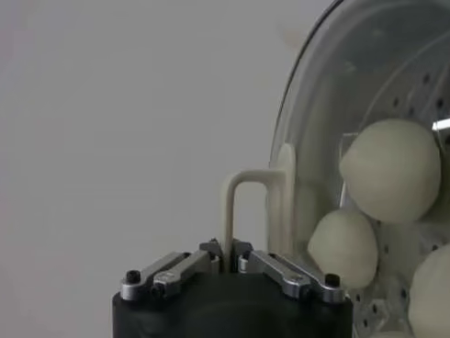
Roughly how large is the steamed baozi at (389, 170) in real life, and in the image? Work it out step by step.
Real size ≈ 7.7 cm
Edges: (389, 118), (389, 222)
Size in pixels = 222 − 118 = 104 px
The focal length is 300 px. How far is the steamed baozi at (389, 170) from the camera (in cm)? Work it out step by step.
Distance = focal length × real size / size in pixels = 300 × 7.7 / 104 = 22.2 cm
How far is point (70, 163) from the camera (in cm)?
55.3
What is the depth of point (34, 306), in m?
0.529
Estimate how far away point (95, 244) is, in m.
0.543
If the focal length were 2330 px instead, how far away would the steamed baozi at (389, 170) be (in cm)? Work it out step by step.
Distance = focal length × real size / size in pixels = 2330 × 7.7 / 104 = 172.5 cm
